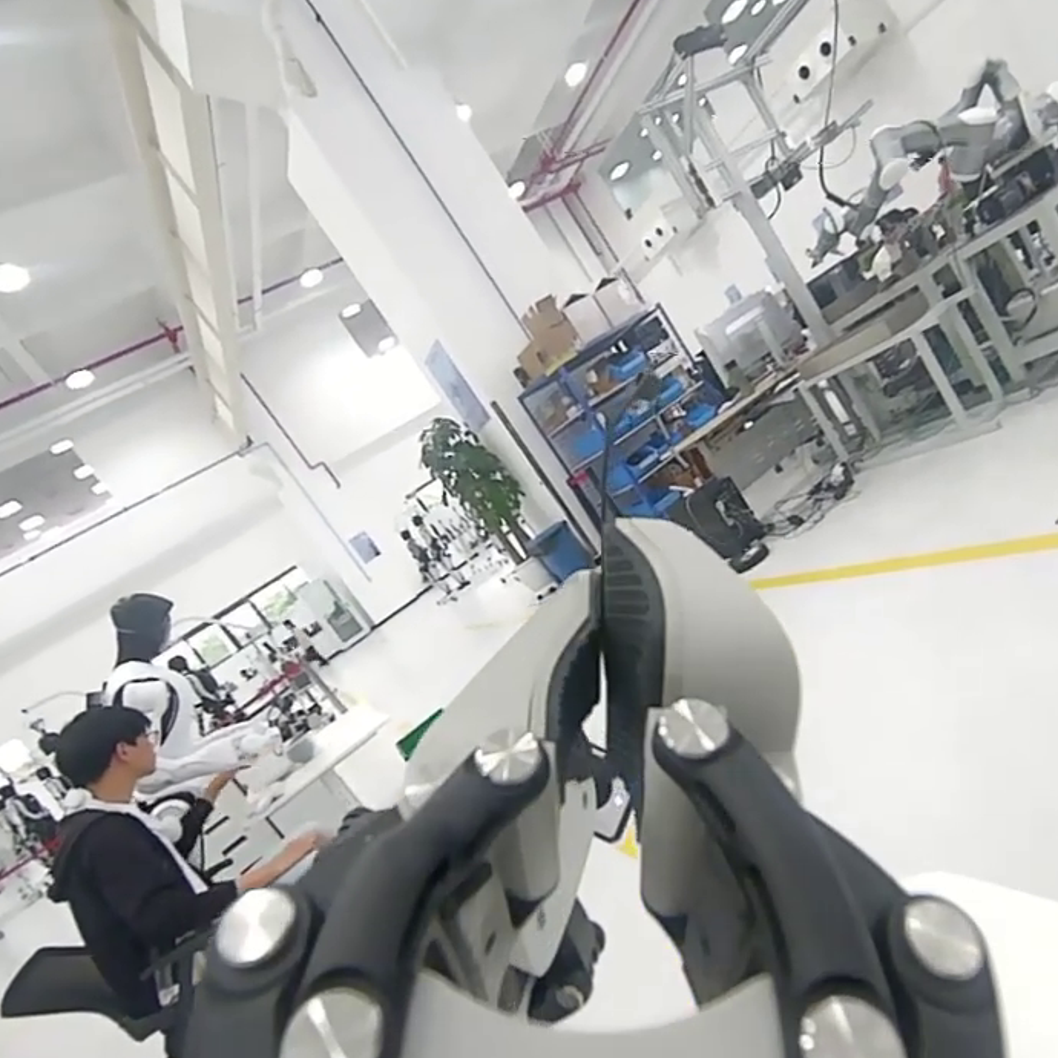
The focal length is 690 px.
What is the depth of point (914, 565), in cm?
258.7
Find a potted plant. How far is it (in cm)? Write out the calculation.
Location: (454, 457)
Edges: (425, 430), (521, 526)
Span in the image = sqrt((521 - 425)^2 + (526 - 430)^2) = 136 px
Actual span: about 106.2 cm
Distance = focal length * actual span / span in the image = 690 * 106.2 / 136 = 538.8 cm
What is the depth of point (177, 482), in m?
6.116
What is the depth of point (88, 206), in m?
4.828
